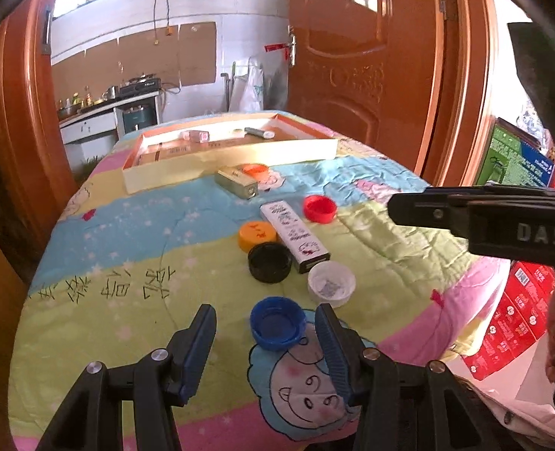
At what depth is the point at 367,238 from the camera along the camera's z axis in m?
0.192

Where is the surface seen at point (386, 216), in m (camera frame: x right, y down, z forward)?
(0.113, -0.012, 0.224)

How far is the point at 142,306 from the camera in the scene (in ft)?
0.412

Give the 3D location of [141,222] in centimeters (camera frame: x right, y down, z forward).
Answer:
(-13.1, -0.6, 19.8)

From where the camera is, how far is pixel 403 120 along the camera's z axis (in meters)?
0.578

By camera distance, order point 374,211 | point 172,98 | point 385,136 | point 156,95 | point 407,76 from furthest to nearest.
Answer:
point 172,98 > point 156,95 > point 385,136 > point 407,76 > point 374,211

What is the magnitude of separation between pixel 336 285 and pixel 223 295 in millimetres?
75

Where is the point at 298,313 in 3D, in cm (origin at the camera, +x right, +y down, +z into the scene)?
(1.2, 4.8, 12.3)

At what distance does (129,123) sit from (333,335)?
1.950 m

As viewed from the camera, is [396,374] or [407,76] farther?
[407,76]

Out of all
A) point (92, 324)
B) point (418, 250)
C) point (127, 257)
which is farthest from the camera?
point (418, 250)

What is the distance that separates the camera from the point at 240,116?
461 mm

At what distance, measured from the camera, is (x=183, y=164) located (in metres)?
0.258

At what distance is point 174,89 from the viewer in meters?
1.684

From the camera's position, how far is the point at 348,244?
186 mm

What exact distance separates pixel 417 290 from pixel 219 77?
2.315m

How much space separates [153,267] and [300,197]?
0.154 metres

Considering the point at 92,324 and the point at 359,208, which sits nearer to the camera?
the point at 92,324

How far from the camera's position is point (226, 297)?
0.140m

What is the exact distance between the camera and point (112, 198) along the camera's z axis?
0.237m

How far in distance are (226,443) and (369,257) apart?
0.160 meters

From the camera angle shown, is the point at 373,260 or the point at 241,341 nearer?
the point at 241,341

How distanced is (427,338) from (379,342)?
0.125 ft
